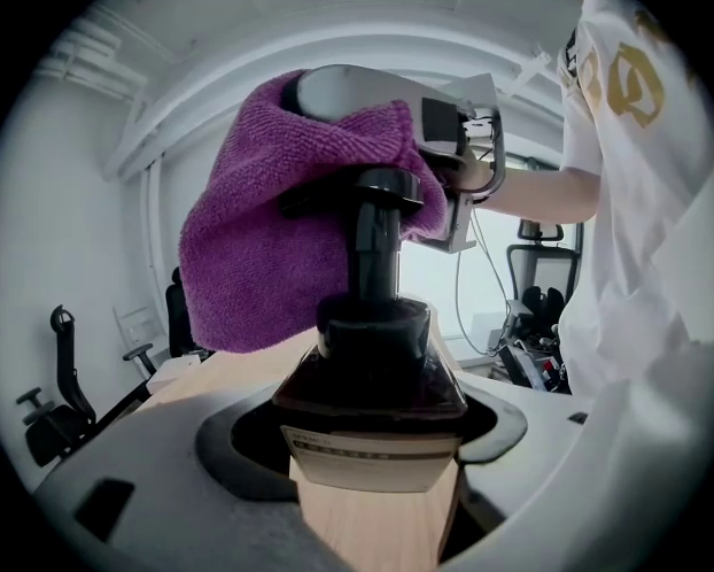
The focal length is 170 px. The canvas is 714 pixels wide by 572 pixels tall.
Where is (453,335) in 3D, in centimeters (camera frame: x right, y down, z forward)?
(88.1, 45.6, 141.7)

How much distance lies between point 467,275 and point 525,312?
31.39 inches

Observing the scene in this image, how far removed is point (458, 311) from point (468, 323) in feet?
0.577

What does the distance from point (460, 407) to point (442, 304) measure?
4.776ft

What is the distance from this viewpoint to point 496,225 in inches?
45.01

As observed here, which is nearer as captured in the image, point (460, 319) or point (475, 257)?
point (475, 257)

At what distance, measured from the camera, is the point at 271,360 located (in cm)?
41.7

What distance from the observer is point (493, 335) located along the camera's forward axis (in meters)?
1.272

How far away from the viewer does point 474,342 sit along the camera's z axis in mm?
1360

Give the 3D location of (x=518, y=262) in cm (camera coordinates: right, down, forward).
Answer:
(99.5, -15.1, 83.0)

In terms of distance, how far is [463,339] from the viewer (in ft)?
4.622

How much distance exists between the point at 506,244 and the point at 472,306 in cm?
62.0

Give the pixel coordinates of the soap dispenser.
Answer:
(371,378)

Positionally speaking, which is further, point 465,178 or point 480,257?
point 480,257

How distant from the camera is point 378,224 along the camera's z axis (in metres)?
0.086

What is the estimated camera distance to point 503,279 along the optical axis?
1.255 metres

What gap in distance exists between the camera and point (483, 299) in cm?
132.0

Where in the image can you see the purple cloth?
(271, 254)

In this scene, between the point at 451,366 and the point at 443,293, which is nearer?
the point at 451,366
